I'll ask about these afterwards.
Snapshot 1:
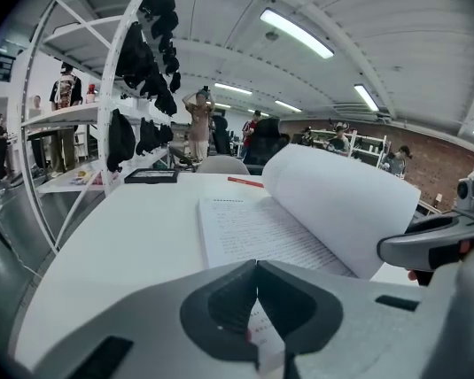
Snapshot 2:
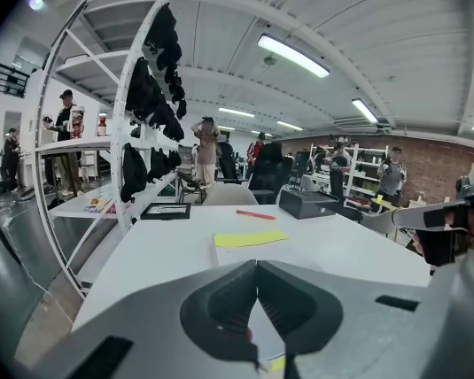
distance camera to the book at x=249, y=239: 0.293 m.
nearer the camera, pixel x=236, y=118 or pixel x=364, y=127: Pixel x=364, y=127.
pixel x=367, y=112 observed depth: 1.957 m.
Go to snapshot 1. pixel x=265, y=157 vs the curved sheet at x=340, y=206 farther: Pixel x=265, y=157.
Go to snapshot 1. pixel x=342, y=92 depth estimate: 2.462 m.
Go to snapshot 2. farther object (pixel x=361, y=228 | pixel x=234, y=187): Pixel x=234, y=187.
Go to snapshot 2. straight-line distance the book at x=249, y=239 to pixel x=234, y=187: 0.560 m.
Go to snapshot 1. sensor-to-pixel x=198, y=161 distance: 2.148 m.
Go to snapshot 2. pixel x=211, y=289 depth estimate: 0.061 m.
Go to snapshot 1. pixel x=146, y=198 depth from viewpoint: 0.272 m.
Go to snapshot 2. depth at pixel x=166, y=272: 0.197 m.
